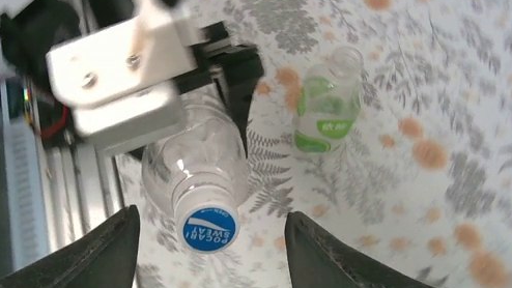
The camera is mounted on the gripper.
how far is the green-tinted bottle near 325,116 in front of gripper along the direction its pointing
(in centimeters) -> 22.7 centimeters
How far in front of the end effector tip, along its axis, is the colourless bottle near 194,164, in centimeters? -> 5.2 centimeters
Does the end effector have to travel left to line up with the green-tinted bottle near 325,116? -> no
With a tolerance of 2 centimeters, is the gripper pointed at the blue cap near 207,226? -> no
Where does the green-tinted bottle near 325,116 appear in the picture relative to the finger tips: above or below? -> above
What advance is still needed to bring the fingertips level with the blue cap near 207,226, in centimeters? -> 1.7 centimeters
